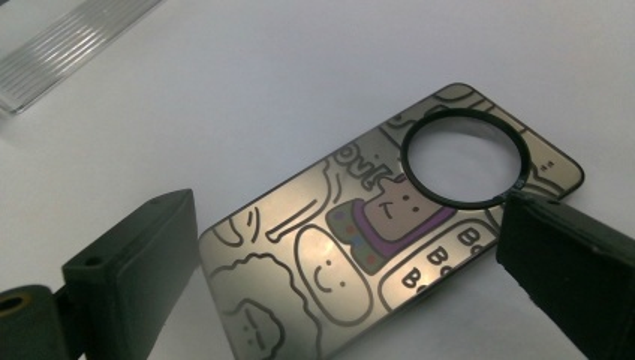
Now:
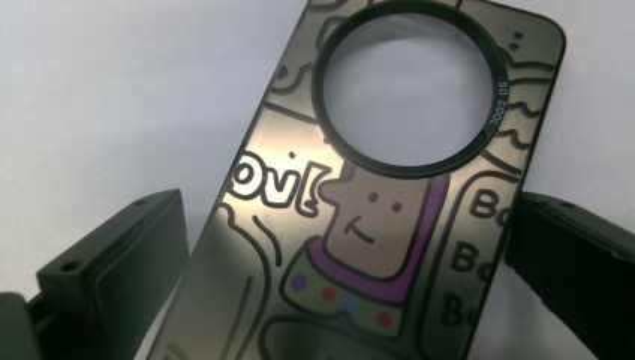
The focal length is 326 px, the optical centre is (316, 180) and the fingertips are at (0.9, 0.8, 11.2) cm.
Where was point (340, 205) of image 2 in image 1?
[385, 192]
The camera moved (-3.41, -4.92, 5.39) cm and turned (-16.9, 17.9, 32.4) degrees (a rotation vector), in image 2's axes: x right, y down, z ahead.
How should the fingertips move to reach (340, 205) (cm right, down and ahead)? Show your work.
Match in image 1: (385, 192)
Lens distortion: small
With the camera's turn undone = (385, 192) rotated by (16.9, -17.9, -32.4) degrees = (255, 87)
Shift in y = 87 − 205 = -118 px
Pixels from centre = 87 − 180 = -93 px
Depth = (focal length × move down − pixels from centre × move ahead) ÷ shift = (326 × (-4.92) − (-93) × 5.39) ÷ (-118) = (-1603.92 − (-501.27)) ÷ (-118) = -1102.65 ÷ (-118) = 9.3 cm
Right of the camera = (x − centre x) × depth ÷ focal length = (340 − 316) × 9.3 ÷ 326 = 0.7 cm
Down from the camera = (y − centre y) × depth ÷ focal length = (205 − 180) × 9.3 ÷ 326 = 0.7 cm
From the fingertips = (right, down, depth) − fingertips = (0.7, 0.7, 9.3) − (0.9, 0.8, 11.2) = (-0.2, -0.1, -1.9) cm
Between the fingers? yes
